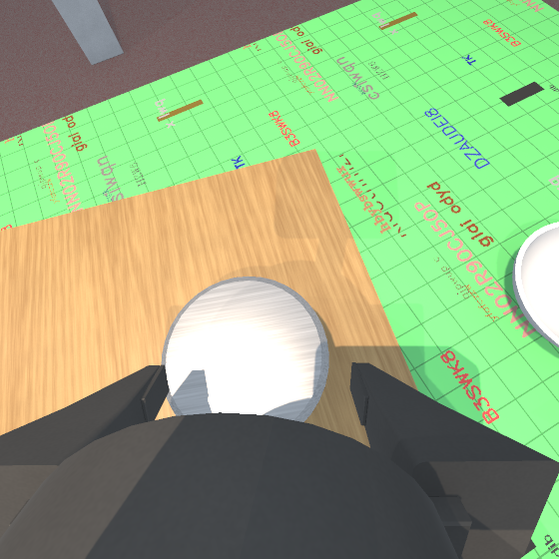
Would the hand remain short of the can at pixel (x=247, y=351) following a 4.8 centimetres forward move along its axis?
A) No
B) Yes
A
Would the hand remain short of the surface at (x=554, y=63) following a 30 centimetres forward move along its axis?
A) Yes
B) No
B
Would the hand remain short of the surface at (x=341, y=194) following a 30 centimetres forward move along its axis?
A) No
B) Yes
A
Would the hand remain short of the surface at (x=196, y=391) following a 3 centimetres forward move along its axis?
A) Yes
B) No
B
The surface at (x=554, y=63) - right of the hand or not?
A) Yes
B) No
A
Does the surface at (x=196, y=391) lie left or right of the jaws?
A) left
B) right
A
